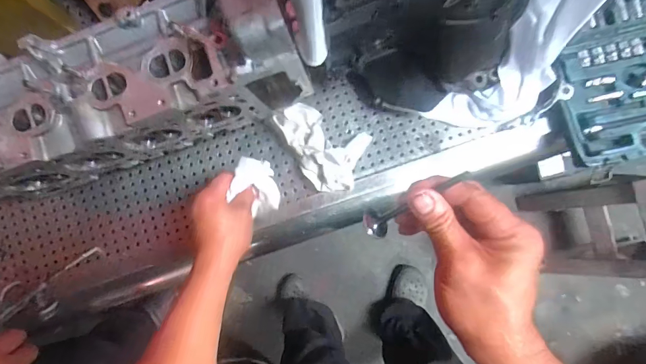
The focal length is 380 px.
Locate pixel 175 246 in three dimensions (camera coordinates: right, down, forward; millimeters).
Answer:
(-233, 103, 594)

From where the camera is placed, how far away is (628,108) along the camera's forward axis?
57.0 centimetres

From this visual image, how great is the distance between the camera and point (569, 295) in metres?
1.238

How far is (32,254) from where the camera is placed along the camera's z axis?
594 mm

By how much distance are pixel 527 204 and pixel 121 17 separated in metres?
1.239

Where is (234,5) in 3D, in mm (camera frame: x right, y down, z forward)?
(-82, -163, 346)

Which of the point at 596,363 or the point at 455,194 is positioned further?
the point at 596,363

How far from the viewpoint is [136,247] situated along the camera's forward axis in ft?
1.948

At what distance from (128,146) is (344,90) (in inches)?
13.20

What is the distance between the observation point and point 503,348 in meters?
0.237

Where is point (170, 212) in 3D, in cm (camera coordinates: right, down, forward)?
(-24.5, 4.9, 60.2)

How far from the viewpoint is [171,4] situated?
0.409 metres

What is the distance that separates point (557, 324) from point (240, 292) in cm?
105.2

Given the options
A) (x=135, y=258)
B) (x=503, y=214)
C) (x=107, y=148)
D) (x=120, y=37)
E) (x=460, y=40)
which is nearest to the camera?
(x=503, y=214)

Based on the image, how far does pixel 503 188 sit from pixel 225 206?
42.41 inches

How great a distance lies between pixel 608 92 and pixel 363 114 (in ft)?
1.214

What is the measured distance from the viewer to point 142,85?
402 mm

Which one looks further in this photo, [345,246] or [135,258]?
[345,246]

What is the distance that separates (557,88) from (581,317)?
1004 mm

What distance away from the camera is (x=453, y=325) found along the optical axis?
0.816 feet

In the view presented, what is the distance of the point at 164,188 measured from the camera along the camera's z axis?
0.609 m

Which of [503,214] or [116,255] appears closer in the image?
[503,214]

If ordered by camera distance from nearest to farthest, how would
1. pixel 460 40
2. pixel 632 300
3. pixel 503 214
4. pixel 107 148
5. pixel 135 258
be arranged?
pixel 503 214
pixel 107 148
pixel 460 40
pixel 135 258
pixel 632 300
